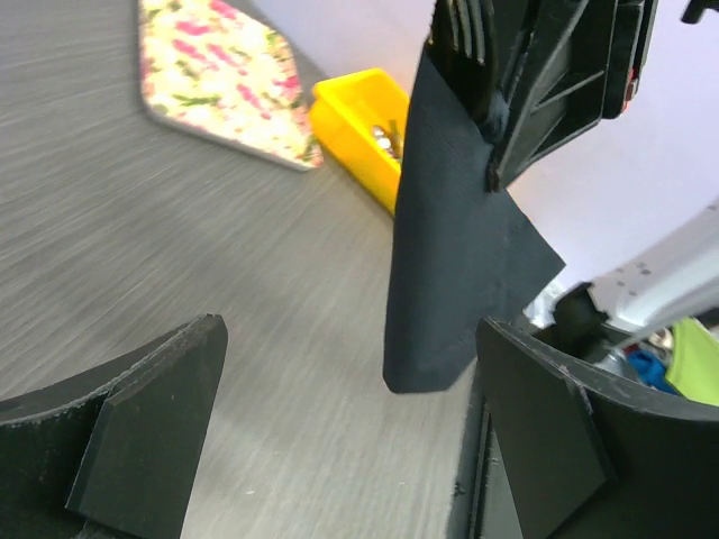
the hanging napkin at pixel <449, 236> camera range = 7 in
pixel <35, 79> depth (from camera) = 15 in
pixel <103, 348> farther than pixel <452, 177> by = 5 in
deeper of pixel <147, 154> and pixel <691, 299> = pixel <691, 299>
